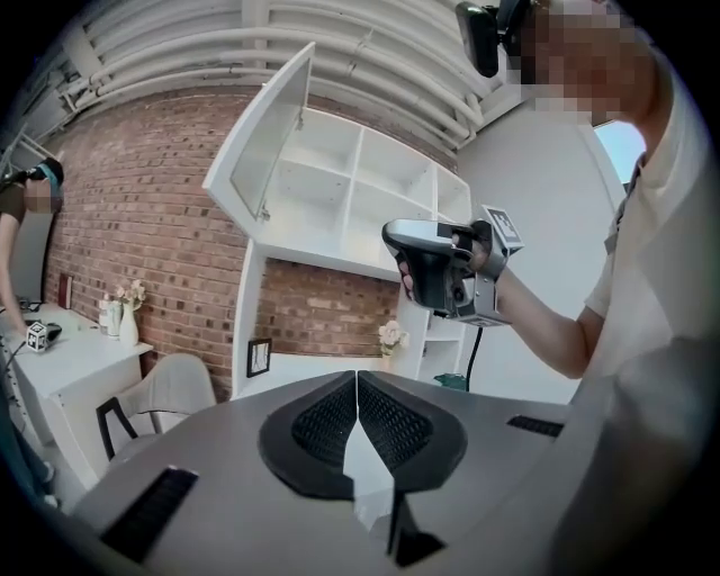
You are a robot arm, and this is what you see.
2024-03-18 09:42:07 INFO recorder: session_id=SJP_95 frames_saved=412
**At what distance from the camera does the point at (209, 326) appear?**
65.2 centimeters

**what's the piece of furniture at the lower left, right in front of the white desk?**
it's a light-coloured chair with dark armrests.

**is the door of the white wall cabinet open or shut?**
the cabinet door is swung wide open.

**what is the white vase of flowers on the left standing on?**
it's standing on the white desk, next to some white bottles.

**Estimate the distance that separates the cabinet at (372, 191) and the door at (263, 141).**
45.0 centimeters

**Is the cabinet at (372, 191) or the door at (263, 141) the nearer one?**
the door

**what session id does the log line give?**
SJP_95

